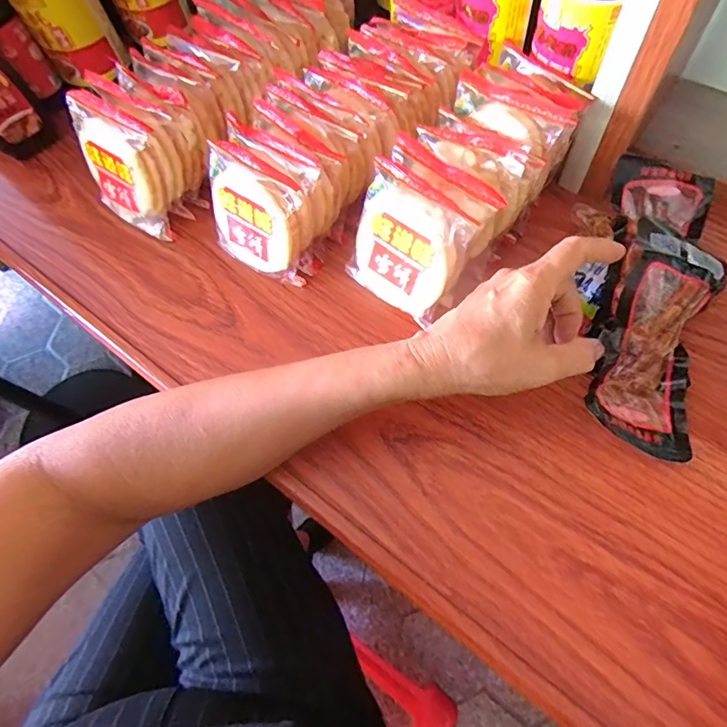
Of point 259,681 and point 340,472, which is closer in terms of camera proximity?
point 340,472

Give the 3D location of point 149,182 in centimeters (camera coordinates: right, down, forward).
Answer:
(-17.1, -14.6, 38.8)

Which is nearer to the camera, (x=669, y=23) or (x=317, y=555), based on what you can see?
(x=669, y=23)

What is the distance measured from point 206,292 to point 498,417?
0.815ft

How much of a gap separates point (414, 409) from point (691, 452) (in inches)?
7.12

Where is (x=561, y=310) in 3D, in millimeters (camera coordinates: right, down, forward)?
(135, -36, 312)

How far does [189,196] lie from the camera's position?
42.4 cm

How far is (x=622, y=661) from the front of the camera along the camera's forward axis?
26.2cm

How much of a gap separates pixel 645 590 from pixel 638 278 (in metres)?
0.202

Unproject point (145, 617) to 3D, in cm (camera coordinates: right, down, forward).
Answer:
(-22.5, 26.4, 51.8)

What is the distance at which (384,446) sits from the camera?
321mm

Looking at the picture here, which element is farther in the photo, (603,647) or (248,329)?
(248,329)

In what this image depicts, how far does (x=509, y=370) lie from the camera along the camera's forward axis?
0.259m

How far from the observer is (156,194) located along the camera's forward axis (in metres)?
0.399

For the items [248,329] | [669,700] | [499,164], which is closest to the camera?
[669,700]

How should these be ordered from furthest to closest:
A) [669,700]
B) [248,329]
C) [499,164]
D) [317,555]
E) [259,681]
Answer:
1. [317,555]
2. [259,681]
3. [248,329]
4. [499,164]
5. [669,700]

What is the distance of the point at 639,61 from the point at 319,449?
342mm

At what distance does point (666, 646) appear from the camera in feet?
0.863

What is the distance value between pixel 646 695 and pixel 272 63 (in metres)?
0.529

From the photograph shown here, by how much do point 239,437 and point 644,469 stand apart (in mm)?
256

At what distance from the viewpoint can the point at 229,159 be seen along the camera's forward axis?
1.099 feet

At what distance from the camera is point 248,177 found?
33.3 centimetres

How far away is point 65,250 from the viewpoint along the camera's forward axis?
0.435m
